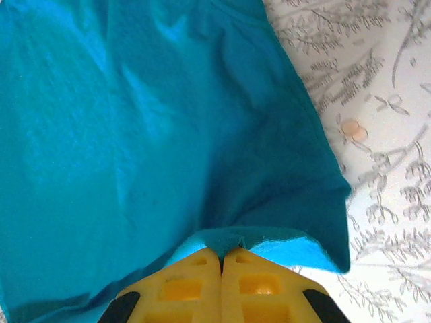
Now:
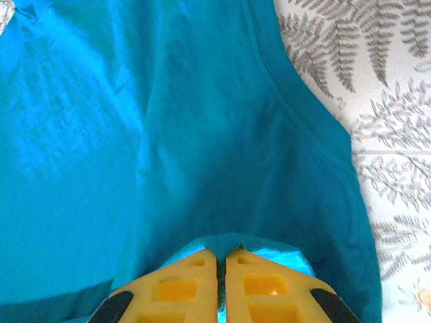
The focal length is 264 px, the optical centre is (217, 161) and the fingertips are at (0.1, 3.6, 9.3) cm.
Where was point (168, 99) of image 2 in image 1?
[121, 23]
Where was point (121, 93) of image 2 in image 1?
[88, 33]
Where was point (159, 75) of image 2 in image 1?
[112, 5]
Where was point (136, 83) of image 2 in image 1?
[97, 18]
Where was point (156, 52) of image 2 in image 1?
out of view
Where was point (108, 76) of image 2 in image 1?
[77, 23]
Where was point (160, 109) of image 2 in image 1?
[117, 33]
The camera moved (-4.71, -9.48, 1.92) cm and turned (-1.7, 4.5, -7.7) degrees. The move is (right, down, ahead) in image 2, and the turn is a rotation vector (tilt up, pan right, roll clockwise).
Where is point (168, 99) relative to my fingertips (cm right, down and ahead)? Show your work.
In image 1: (121, 23)
Lens distortion: small
Without the rotation = (121, 23) rotated by (1.7, -4.5, 7.7) degrees = (116, -5)
Disparity in y = -5 - 99 = -104 px
Pixels from centre = -5 - 161 = -166 px
Depth = (focal length × move down - pixels from centre × move ahead) / disparity = (264 × (-9.48) - (-166) × 1.92) / (-104) = (-2502.72 - (-318.72)) / (-104) = -2184 / (-104) = 21.0 cm
Right of the camera = (x - centre x) × depth / focal length = (168 - 217) × 21.0 / 264 = -3.9 cm
Down from the camera = (y - centre y) × depth / focal length = (99 - 161) × 21.0 / 264 = -4.9 cm
Offset = (right, down, depth) - fingertips = (-3.9, -4.9, 21.0) - (0.1, 3.6, 9.3) = (-4.0, -8.5, 11.7) cm
Would the fingertips close on that exact spot? no
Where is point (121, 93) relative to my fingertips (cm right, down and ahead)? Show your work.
In image 1: (88, 33)
Lens distortion: small
Without the rotation = (88, 33) rotated by (1.7, -4.5, 7.7) degrees = (79, -1)
Disparity in y = -1 - 93 = -94 px
Pixels from centre = -1 - 161 = -162 px
Depth = (focal length × move down - pixels from centre × move ahead) / disparity = (264 × (-9.48) - (-162) × 1.92) / (-94) = (-2502.72 - (-311.04)) / (-94) = -2191.68 / (-94) = 23.3 cm
Right of the camera = (x - centre x) × depth / focal length = (121 - 217) × 23.3 / 264 = -8.5 cm
Down from the camera = (y - centre y) × depth / focal length = (93 - 161) × 23.3 / 264 = -6.0 cm
Offset = (right, down, depth) - fingertips = (-8.5, -6.0, 23.3) - (0.1, 3.6, 9.3) = (-8.6, -9.6, 14.0) cm
Would the fingertips close on that exact spot? no
